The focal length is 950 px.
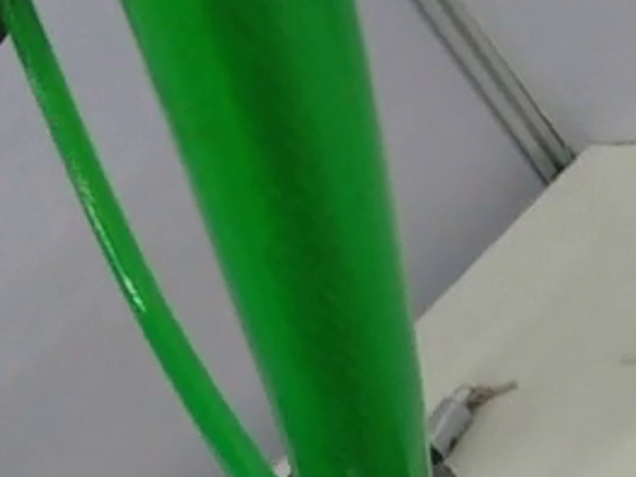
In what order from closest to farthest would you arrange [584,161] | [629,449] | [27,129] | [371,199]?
1. [371,199]
2. [629,449]
3. [27,129]
4. [584,161]

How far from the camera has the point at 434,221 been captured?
0.922m

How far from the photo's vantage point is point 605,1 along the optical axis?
0.709 meters

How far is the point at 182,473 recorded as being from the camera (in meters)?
0.862

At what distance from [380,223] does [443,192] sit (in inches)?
33.78

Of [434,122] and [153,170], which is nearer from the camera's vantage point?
[153,170]

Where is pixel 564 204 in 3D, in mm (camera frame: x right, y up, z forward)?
(215, 29, 825)

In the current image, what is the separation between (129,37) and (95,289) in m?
0.210

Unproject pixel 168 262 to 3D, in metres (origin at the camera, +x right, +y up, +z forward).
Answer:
(-0.130, -0.023, 0.842)

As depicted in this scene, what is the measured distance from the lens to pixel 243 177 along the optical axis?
0.220 feet

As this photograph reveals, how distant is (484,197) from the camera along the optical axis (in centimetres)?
93.6

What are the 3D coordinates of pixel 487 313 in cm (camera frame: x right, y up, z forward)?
(13.8, -6.1, 76.6)

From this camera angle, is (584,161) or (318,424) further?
(584,161)

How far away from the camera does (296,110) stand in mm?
65

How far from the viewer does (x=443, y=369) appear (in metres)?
0.744

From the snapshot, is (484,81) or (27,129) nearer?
(27,129)

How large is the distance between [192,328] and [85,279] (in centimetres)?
10.1

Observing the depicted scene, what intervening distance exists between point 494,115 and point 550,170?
3.09 inches

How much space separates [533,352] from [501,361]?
28 millimetres

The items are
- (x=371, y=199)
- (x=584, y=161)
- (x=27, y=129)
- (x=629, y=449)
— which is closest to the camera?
(x=371, y=199)

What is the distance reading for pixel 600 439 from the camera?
546mm

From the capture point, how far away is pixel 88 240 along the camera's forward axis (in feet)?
2.688

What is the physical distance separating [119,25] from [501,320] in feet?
1.285
